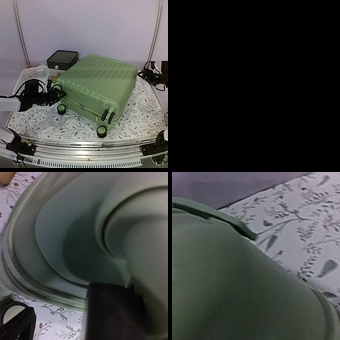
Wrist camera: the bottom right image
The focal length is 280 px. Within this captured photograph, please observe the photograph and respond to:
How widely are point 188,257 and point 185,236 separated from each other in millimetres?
12

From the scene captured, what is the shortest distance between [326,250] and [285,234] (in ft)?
0.27

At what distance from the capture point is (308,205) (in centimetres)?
43.9

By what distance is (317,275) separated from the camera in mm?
363

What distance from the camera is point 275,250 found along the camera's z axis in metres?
0.43

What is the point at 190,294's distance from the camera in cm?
12.2

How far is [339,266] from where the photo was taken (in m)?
0.35

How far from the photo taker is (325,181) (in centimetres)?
44.3

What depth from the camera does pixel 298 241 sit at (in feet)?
1.36

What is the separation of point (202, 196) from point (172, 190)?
0.215 feet

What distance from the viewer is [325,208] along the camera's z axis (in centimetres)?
41.4

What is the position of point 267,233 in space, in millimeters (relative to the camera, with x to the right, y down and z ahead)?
(19, -37, 464)

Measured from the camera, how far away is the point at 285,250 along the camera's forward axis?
1.377 ft

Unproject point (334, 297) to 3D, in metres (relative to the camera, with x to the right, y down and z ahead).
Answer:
(0.096, 0.050, 0.332)

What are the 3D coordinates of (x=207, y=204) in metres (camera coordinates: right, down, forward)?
(-0.101, -0.109, 0.585)
